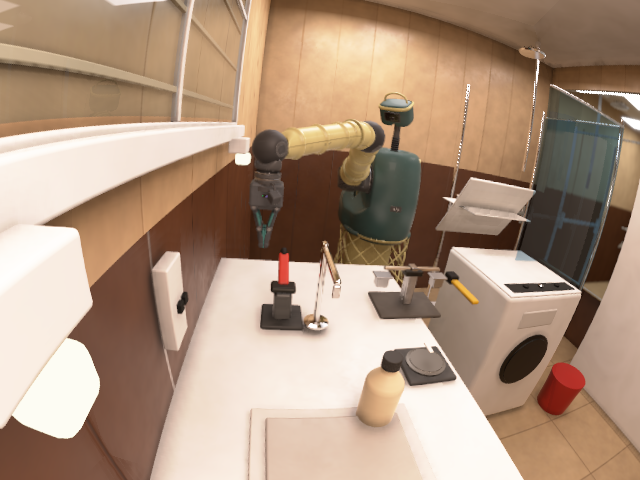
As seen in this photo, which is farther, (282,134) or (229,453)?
(282,134)

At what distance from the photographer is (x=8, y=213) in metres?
0.11

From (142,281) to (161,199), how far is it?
153 mm

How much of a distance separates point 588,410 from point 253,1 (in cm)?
330.9

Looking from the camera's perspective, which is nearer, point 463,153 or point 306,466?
point 306,466

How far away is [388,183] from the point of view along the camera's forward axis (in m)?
1.50

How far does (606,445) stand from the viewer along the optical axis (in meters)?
1.14

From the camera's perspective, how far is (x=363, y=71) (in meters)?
2.36

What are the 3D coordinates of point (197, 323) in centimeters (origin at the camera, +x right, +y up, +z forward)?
(-34.2, -23.3, 81.6)

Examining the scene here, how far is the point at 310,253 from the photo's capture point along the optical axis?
2886mm

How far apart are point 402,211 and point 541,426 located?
167.4 cm

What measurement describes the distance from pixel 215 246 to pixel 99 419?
0.85 m

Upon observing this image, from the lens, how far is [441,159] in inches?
106.65

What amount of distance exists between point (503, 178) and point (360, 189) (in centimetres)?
215.1

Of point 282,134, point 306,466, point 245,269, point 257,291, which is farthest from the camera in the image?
point 245,269

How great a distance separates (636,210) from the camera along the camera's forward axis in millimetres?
1389

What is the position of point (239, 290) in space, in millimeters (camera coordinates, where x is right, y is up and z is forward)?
(-267, -167, 1016)

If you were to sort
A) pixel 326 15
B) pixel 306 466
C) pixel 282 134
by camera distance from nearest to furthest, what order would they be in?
pixel 306 466, pixel 282 134, pixel 326 15

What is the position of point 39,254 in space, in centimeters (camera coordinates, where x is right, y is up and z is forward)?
(-12.3, -0.6, 10.1)

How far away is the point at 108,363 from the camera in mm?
312

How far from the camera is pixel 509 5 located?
1.55 meters

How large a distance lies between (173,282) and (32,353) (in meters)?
0.43

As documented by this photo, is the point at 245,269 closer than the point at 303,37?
Yes
